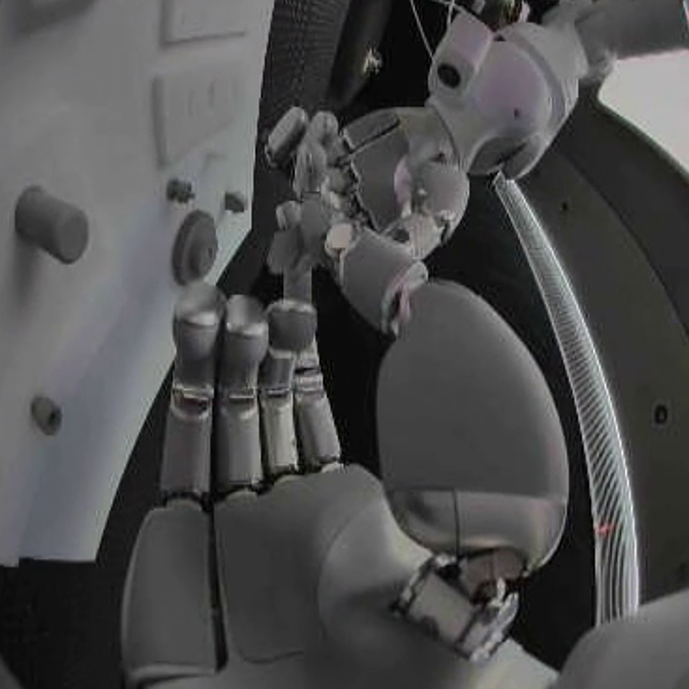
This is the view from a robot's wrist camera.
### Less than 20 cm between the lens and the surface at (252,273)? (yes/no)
no

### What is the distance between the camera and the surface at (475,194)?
roughly 190.1 cm

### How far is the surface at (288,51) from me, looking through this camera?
roughly 24.3 cm

